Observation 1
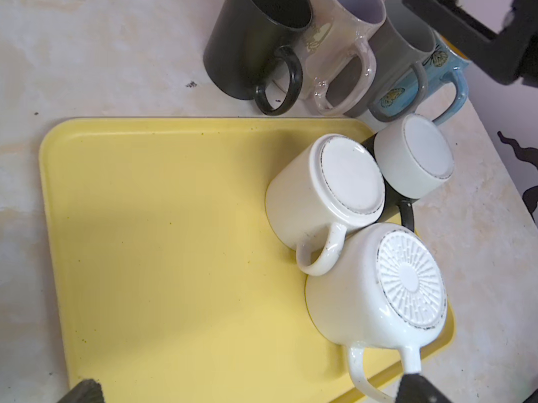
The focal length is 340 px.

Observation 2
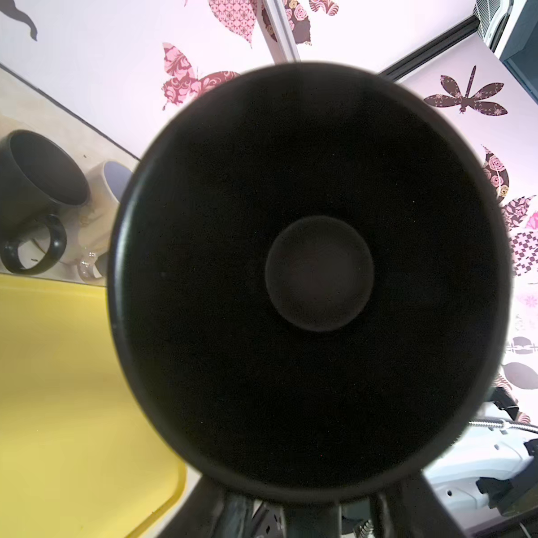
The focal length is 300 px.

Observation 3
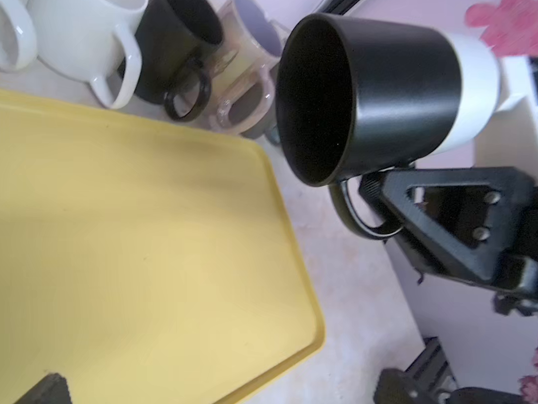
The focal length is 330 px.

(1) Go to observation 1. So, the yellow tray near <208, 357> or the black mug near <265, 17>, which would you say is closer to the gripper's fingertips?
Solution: yellow tray
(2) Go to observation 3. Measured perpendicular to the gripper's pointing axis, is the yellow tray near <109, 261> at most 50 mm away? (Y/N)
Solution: N
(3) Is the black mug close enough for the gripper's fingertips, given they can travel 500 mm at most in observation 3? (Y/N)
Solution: Y
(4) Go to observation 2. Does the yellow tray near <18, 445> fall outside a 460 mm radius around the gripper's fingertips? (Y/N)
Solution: N
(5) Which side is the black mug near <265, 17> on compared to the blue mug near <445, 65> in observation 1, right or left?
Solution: left
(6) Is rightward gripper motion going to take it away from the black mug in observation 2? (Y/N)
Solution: Y
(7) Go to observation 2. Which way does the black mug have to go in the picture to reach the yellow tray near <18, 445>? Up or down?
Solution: down
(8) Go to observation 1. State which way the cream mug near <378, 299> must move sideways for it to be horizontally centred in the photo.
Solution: left
